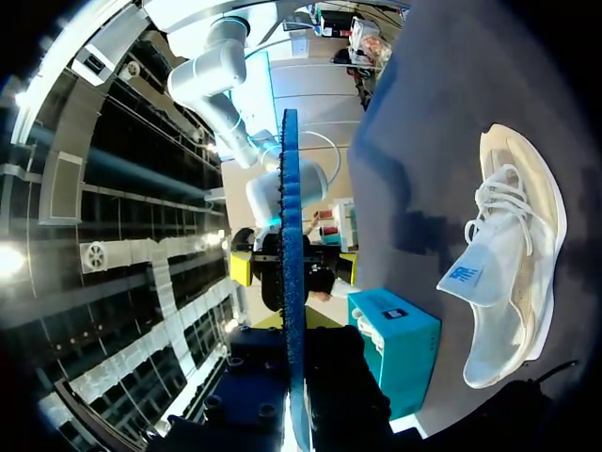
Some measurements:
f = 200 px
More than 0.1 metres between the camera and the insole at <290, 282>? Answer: No
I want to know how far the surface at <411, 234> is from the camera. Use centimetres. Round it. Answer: 44 centimetres
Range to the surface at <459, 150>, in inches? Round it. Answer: 9 inches
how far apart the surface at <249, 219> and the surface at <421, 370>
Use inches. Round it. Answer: 86 inches
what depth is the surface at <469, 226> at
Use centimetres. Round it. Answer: 14 centimetres
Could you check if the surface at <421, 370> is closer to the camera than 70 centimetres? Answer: Yes
